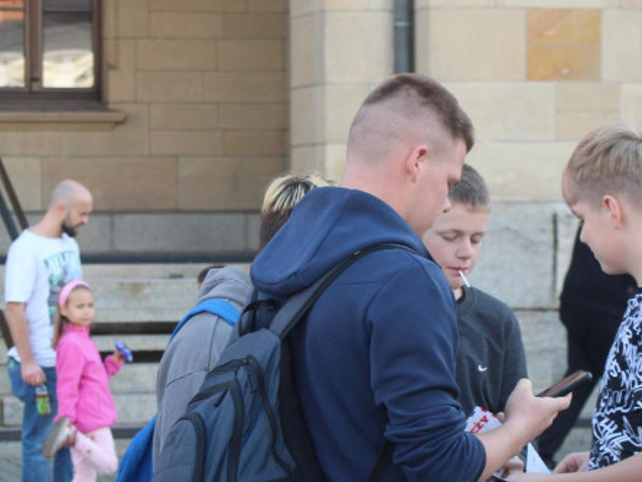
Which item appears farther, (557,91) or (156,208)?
(156,208)

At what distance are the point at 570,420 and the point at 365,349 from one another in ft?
17.0

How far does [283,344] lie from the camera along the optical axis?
9.71ft

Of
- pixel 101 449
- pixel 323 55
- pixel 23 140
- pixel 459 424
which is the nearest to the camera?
pixel 459 424

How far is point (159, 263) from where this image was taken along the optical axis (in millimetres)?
13545

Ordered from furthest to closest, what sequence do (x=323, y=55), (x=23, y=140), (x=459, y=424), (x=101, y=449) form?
(x=23, y=140) → (x=323, y=55) → (x=101, y=449) → (x=459, y=424)

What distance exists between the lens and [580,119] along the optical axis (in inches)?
490

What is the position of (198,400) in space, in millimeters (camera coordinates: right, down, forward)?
(-205, 267, 2969)

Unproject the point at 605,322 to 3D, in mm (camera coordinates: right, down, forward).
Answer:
(1305, 378, 8320)

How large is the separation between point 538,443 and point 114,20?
799 centimetres

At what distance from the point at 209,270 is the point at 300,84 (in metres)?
8.78

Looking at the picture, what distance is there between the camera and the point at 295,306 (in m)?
2.99

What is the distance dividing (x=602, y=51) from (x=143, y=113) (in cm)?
430

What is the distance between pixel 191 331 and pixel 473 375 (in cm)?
74

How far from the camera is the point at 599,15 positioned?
12.5m

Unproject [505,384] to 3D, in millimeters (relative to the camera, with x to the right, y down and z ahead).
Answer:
(419, 327, 4081)

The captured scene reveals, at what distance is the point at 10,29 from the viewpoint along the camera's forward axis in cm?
1498

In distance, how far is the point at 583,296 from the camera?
839 centimetres

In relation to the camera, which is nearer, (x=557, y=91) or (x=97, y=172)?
(x=557, y=91)

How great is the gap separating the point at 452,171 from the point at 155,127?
12090 mm

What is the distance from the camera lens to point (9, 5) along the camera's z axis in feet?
49.1

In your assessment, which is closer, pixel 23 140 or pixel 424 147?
pixel 424 147

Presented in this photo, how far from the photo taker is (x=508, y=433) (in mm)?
3120
